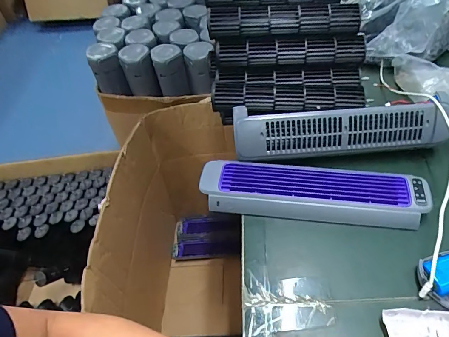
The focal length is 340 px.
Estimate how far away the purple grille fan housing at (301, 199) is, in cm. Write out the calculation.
Opposite edges: (199, 184), (432, 204)
True span ≈ 31.4 cm
Span in the image = √((432 − 199)² + (204 − 184)²) = 234 px
Distance = focal length × true span / span in the image = 340 × 31.4 / 234 = 45.6 cm
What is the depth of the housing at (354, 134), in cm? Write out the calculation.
Opposite edges: (233, 135), (448, 130)
True span ≈ 30.4 cm
Span in the image = √((448 − 233)² + (135 − 130)²) = 215 px
Distance = focal length × true span / span in the image = 340 × 30.4 / 215 = 48.1 cm
